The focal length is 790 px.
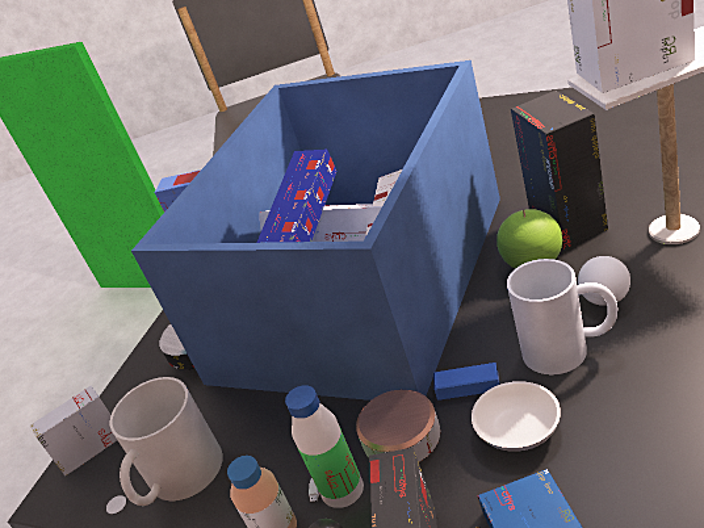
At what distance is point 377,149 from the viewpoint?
3.821 feet

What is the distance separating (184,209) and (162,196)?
0.527 feet

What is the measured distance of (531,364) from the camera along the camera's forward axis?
2.870 ft

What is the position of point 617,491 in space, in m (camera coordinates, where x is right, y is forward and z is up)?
(0.242, 0.732, -0.208)

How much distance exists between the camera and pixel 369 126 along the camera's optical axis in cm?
114.4

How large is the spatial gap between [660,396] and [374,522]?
1.089ft

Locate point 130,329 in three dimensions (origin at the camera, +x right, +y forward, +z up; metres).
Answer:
(-0.737, 2.597, -0.216)

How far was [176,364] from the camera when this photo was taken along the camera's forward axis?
3.417ft

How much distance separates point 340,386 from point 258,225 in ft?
0.98

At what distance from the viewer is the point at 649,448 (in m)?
0.76

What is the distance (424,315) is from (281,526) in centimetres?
27.5

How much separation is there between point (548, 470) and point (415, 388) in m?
0.17

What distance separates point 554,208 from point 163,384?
523 mm

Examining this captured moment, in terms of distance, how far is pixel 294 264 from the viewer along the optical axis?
80.9cm

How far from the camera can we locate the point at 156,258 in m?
0.88

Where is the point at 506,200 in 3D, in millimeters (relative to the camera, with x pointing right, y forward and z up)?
(222, 1156, 92)

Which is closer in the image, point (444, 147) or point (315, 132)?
point (444, 147)

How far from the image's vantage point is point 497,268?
40.83 inches

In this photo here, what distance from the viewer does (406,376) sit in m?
0.86
